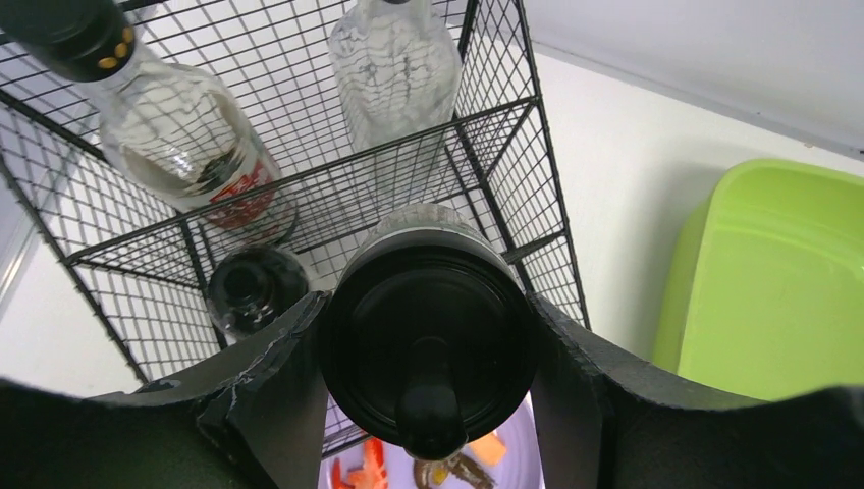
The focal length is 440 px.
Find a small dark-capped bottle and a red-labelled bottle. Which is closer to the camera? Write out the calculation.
Small dark-capped bottle: pixel (255, 290), depth: about 23.1 cm
Red-labelled bottle: pixel (194, 153), depth: about 20.7 cm
Compare the depths: 20.7 < 23.1
Answer: red-labelled bottle
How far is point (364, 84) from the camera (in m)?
0.20
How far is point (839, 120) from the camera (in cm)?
47.9
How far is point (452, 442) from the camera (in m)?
0.09
